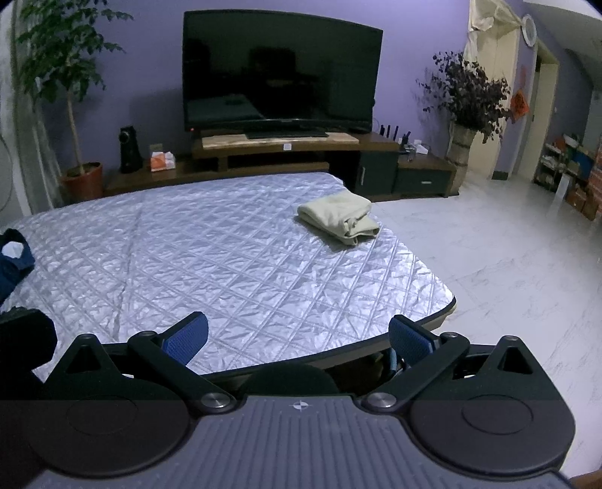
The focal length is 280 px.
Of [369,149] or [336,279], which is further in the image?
[369,149]

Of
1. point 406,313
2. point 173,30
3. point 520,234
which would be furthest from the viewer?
point 520,234

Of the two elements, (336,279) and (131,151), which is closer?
(336,279)

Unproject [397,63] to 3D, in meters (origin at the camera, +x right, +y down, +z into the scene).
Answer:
(0.573, -1.167, 1.333)

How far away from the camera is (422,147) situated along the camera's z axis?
1.659 metres

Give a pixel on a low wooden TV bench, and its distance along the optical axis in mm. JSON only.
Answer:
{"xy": [286, 151], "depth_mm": 1175}

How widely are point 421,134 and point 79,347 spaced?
206.3 cm

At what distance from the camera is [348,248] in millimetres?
553

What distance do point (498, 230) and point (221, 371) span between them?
179.4 cm

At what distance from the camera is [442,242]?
1.287m

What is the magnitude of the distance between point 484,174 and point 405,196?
1.354 meters

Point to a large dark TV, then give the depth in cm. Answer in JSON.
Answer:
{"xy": [280, 72], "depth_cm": 106.2}

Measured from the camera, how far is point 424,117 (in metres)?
1.617

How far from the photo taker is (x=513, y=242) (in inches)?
54.06

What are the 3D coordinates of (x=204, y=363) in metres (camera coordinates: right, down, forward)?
(-0.126, 0.138, 0.329)

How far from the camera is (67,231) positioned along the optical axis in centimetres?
52.4

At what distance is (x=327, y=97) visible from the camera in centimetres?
121.6

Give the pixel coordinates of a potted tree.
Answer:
(72, 94)

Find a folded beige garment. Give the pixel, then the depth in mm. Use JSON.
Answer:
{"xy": [339, 218], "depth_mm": 550}

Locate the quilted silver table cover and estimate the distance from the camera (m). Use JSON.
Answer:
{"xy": [211, 256], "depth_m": 0.500}

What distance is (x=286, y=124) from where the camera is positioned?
125.0 centimetres

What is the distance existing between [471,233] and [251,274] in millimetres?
1406
